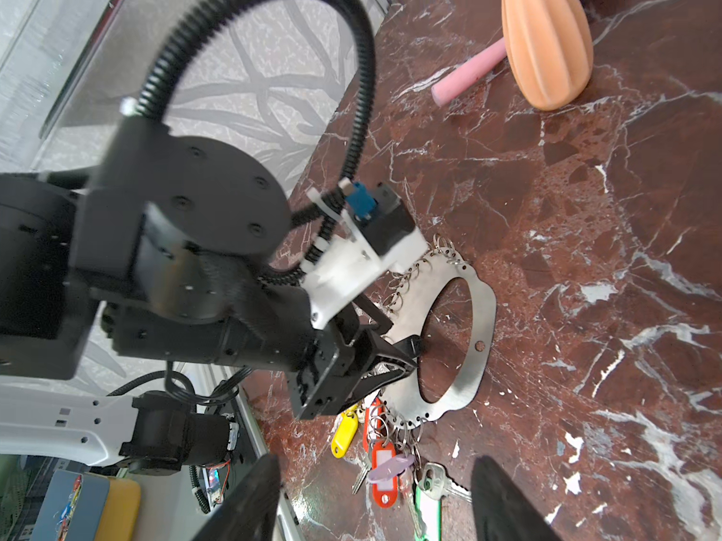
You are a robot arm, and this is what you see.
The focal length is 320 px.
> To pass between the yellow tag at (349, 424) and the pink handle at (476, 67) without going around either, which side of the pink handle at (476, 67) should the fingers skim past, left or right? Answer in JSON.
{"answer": "left"}
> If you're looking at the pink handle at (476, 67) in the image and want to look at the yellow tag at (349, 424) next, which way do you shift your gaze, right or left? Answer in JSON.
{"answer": "left"}
